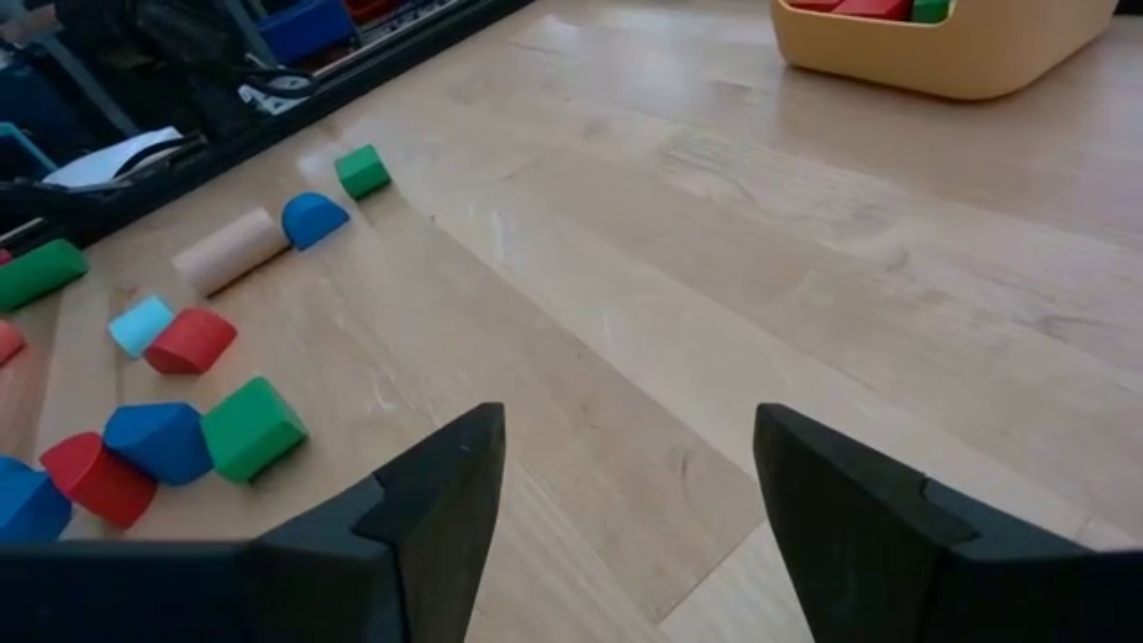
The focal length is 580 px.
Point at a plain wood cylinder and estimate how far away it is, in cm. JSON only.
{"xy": [247, 242], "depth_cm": 35.3}
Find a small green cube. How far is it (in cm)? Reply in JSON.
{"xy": [252, 427], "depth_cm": 22.2}
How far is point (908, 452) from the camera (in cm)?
15.9
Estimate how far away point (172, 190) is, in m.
0.52
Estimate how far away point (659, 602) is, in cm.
15.1
